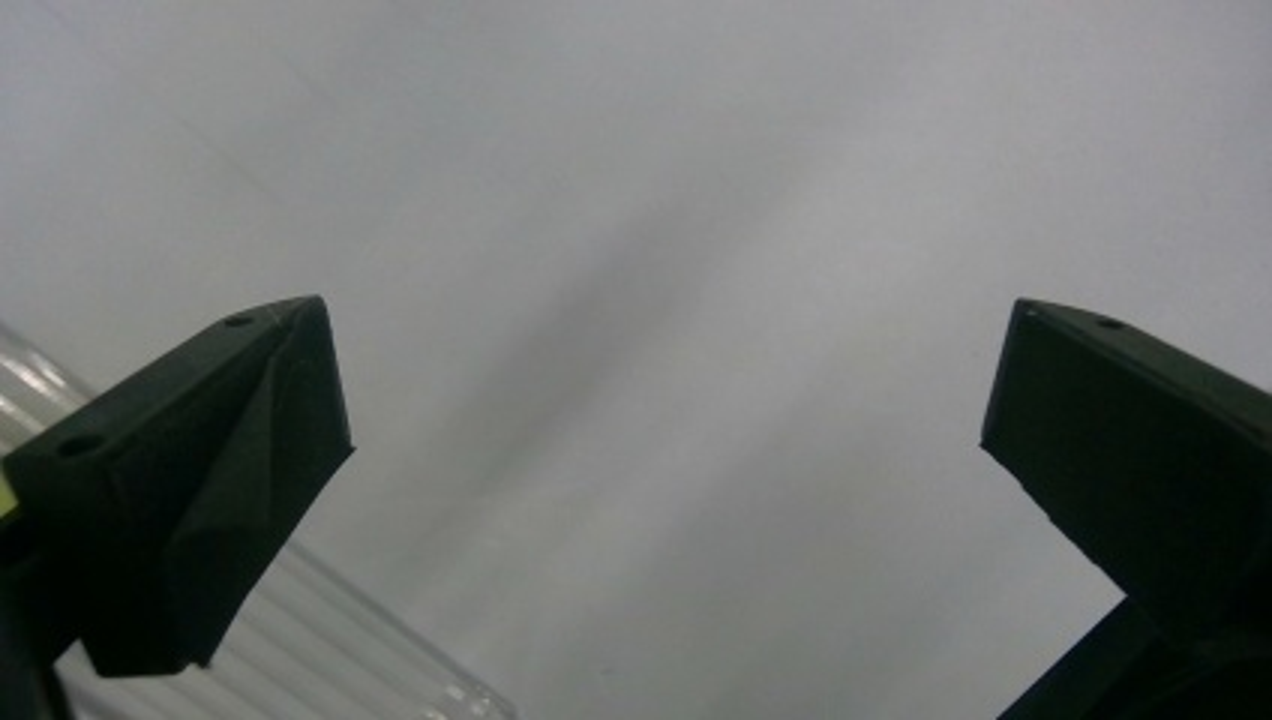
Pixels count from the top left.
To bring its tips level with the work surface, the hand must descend 78 millimeters.
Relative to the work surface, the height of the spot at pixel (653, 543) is 0 millimeters.
